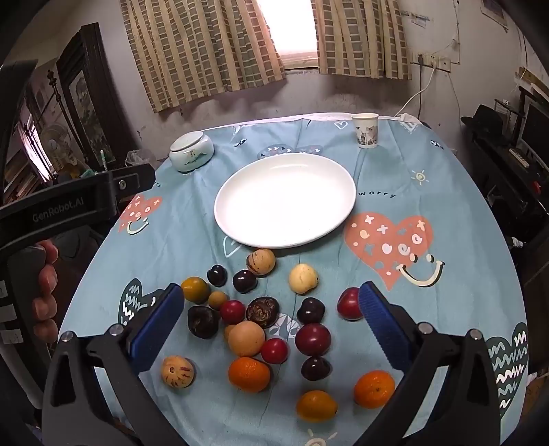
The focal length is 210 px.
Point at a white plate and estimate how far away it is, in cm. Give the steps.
Location: (288, 200)
Opposite edges: (214, 209), (355, 192)
Apparent span = sqrt((355 - 214)**2 + (209 - 192)**2) = 142 px
Physical span ~ 25.0 cm
Depth = focal length * physical span / apparent span = 210 * 25.0 / 142 = 37.0 cm
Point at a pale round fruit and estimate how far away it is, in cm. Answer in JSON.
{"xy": [246, 338], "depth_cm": 20.7}
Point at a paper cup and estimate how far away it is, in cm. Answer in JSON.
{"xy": [364, 122], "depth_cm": 42.3}
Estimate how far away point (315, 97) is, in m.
0.988
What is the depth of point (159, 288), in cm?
31.3
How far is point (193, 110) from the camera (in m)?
1.158
